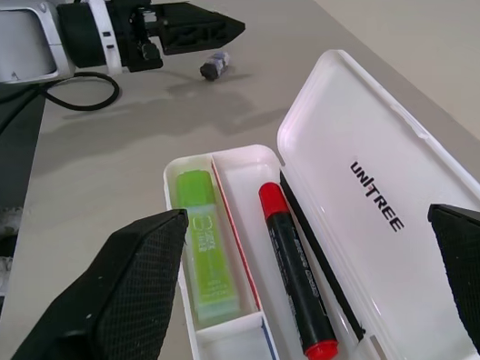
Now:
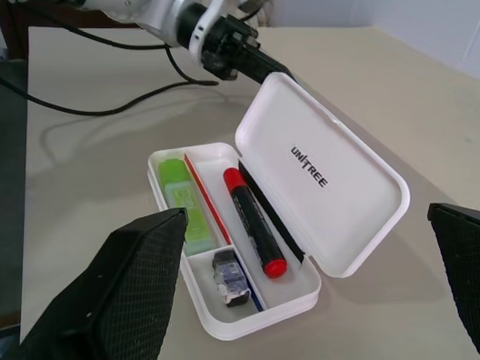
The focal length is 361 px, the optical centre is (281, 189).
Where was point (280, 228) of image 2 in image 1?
[331, 280]
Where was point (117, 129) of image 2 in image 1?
[139, 123]
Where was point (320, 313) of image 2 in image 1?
out of view
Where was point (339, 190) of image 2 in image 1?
[423, 243]
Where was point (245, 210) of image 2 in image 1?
[283, 253]
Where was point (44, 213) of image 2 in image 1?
[38, 242]
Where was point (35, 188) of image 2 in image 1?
[34, 206]
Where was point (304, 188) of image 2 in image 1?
[368, 228]
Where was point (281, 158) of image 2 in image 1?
[337, 176]
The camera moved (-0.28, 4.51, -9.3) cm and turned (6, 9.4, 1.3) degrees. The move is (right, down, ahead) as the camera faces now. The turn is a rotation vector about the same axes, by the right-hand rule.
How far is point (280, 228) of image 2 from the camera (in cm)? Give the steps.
In image 1: (331, 280)
Lens distortion: small
Without the rotation = (331, 280) rotated by (-6, -9.4, -1.3) degrees = (275, 320)
Disparity in y = 320 - 228 = 92 px
Pixels from centre = 320 - 189 = 131 px
Depth = (focal length * move down - pixels from centre * move ahead) / disparity = (361 * 4.51 - 131 * (-9.3)) / 92 = (1628.11 - (-1218.3)) / 92 = 2846.41 / 92 = 30.9 cm
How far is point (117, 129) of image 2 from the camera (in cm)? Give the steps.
In image 1: (139, 123)
Lens distortion: small
Without the rotation = (139, 123) rotated by (-6, -9.4, -1.3) degrees = (67, 162)
Disparity in x = 67 - 117 = -50 px
Pixels from centre = 67 - 281 = -214 px
Depth = (focal length * move right - pixels from centre * move ahead) / disparity = (361 * (-0.28) - (-214) * (-9.3)) / (-50) = (-101.08 - 1990.2) / (-50) = -2091.28 / (-50) = 41.8 cm
